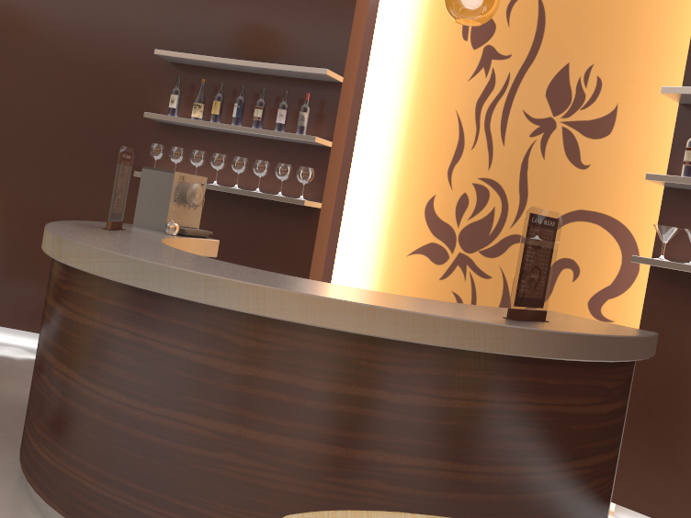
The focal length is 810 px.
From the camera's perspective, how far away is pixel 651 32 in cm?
509

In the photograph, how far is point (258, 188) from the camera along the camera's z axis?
5.58m

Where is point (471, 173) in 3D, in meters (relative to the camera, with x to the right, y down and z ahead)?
(0.90, -0.61, 5.77)

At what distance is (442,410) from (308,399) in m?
0.45

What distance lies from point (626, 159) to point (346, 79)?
191 cm

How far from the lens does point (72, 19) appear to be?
5.98 meters

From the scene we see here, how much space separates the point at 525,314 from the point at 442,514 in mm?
767

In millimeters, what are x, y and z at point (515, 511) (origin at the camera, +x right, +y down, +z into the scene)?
(595, 884, 2898)

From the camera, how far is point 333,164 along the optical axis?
5579 mm

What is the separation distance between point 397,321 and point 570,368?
0.74 metres

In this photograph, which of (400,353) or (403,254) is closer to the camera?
(400,353)

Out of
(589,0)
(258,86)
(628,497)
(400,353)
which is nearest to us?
(400,353)

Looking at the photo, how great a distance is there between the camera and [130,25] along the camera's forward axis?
234 inches

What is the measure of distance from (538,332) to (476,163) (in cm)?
312

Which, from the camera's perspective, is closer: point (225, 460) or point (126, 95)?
point (225, 460)

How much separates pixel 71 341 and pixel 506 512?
1.73 metres

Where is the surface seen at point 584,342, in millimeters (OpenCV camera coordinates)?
(848, 294, 2897)

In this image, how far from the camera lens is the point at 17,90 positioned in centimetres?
602

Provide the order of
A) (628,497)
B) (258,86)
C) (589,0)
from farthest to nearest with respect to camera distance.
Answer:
(258,86) → (589,0) → (628,497)

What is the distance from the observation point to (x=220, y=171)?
5812 mm

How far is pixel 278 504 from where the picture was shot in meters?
2.73

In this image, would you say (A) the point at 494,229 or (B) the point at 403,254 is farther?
(B) the point at 403,254

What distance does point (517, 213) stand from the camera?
5556 mm
